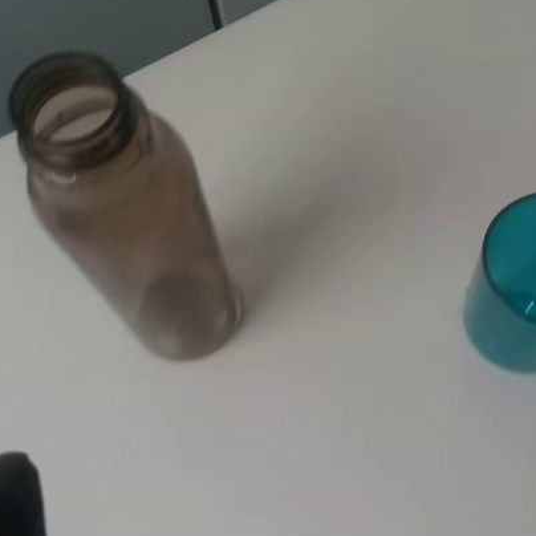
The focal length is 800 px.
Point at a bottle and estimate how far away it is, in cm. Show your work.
Position in the image: (114, 191)
Opposite edges: (69, 254), (188, 152)
Apparent span = sqrt((188 - 69)^2 + (254 - 152)^2) = 157 px
True span ≈ 6.1 cm
Depth = focal length * true span / apparent span = 800 * 6.1 / 157 = 31.1 cm
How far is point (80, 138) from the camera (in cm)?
26.7
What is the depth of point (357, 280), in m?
0.475
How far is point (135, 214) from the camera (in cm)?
29.9
